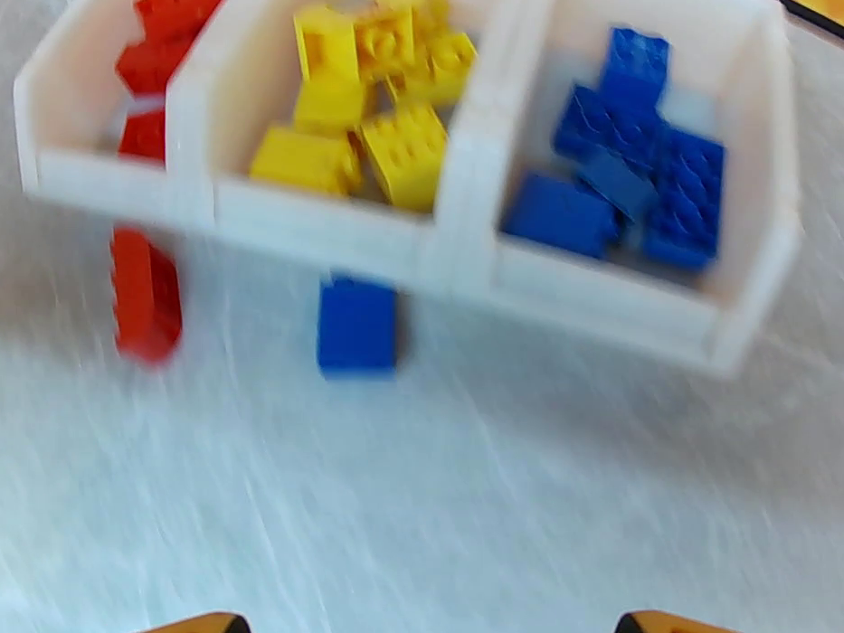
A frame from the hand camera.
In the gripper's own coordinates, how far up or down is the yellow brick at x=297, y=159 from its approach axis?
32 millimeters up
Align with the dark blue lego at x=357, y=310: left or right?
left
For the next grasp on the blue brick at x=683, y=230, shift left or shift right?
right
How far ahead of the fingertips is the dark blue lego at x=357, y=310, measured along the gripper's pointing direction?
170 millimeters
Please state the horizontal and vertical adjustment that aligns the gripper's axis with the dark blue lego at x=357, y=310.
27 millimeters left / 26 millimeters down
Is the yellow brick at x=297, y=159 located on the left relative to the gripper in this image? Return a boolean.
true
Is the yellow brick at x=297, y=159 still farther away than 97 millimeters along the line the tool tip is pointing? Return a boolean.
true
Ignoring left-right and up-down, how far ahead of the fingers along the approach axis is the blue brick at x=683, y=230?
177 millimeters
